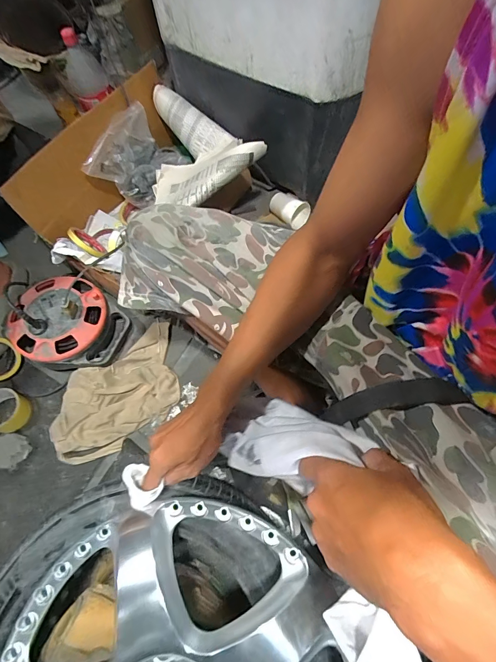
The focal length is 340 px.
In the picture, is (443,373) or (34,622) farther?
(34,622)

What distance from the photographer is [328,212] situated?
0.316m

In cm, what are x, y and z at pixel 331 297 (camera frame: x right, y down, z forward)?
(9.8, -3.9, 39.7)

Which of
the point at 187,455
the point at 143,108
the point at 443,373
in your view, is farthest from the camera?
the point at 143,108

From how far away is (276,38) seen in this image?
1.824 ft

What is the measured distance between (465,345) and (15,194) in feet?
2.643

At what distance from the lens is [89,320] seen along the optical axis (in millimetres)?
734

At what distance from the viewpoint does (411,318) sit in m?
0.346

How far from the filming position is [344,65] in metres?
0.556

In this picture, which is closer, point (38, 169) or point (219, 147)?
point (38, 169)

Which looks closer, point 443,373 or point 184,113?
point 443,373

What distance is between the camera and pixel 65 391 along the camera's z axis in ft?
2.474

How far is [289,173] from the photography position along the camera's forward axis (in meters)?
0.824

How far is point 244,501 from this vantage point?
553 mm

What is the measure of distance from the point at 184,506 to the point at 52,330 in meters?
0.478

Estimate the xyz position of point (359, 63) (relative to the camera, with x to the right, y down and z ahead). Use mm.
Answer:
(185, -445, 561)

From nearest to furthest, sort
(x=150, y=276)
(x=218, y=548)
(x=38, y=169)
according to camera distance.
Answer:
(x=150, y=276), (x=218, y=548), (x=38, y=169)

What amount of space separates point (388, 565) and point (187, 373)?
0.616m

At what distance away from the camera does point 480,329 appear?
24.0cm

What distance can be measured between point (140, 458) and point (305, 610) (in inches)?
15.52

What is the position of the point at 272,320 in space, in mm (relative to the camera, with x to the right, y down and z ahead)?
(28, -12, 380)

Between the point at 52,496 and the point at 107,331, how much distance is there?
1.139 feet

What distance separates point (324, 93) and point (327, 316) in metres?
0.445
